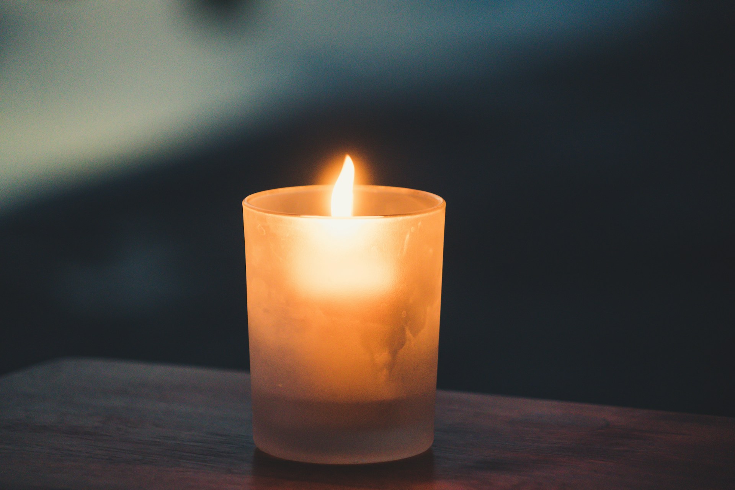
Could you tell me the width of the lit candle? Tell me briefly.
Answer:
Looks like 5.0 cm.
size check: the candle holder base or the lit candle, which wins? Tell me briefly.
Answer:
The lit candle is larger.
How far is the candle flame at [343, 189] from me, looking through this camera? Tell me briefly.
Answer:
Close to 31.1 cm.
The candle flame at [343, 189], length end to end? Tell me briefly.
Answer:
1.7 cm end to end.
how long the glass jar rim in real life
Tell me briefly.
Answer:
Looks like 5.8 cm.
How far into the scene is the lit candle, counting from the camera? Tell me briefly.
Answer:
Roughly 28.9 cm from the viewpoint.
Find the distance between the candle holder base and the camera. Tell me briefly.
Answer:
Approximately 29.2 cm.
